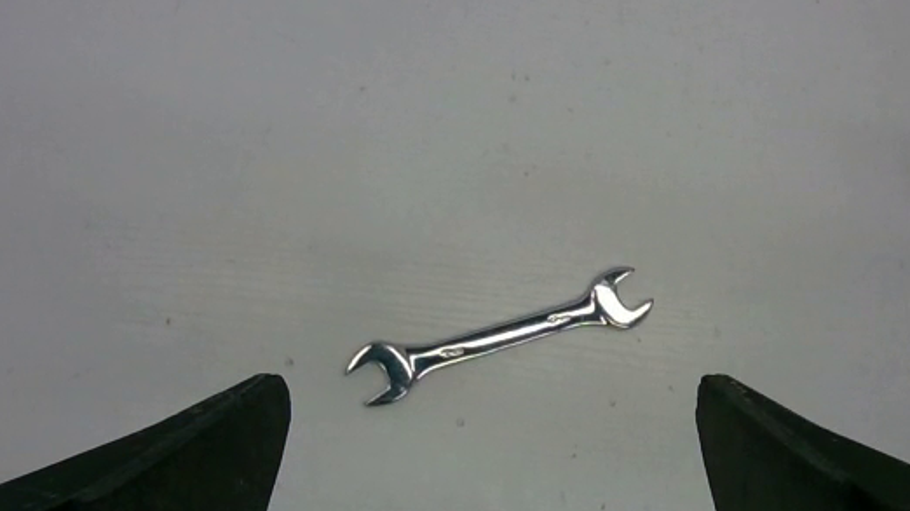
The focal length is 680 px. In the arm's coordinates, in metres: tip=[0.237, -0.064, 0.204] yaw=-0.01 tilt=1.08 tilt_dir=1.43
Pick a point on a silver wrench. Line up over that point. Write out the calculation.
Silver wrench: pixel (600, 307)
Going straight down, the gripper lands at: (411, 417)
Error right in the picture: about 0.106 m
Error up in the picture: about 0.062 m
Picture right, in the arm's axes = (cos(yaw), sin(yaw)) = (cos(-0.01), sin(-0.01)) = (1.000, -0.010)
Picture up, in the arm's axes = (-sin(yaw), cos(yaw)) = (0.010, 1.000)
Move = error right * picture right + error up * picture up = 0.106 * (1.000, -0.010) + 0.062 * (0.010, 1.000) = (0.107, 0.061) m
New position = tip + move = (0.237, -0.064) + (0.107, 0.061) = (0.344, -0.003) m
Distance to move = sqrt(0.107^2 + 0.061^2) = 0.123 m
Already lined up (within 0.02 m)? 0.123 >= 0.02, so no
